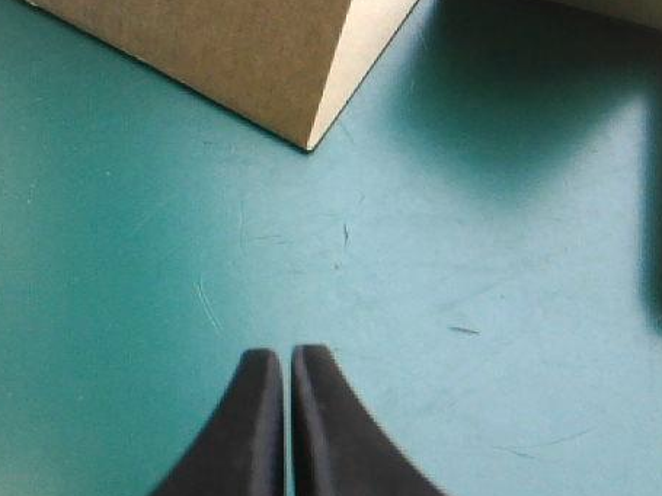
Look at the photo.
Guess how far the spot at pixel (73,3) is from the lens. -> Around 28.1cm
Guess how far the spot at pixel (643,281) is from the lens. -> Around 25.6cm
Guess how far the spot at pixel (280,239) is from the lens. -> Around 25.6cm
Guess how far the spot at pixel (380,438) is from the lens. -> Around 8.9cm
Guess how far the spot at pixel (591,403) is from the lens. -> Around 23.9cm
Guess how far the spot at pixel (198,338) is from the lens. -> Around 24.0cm
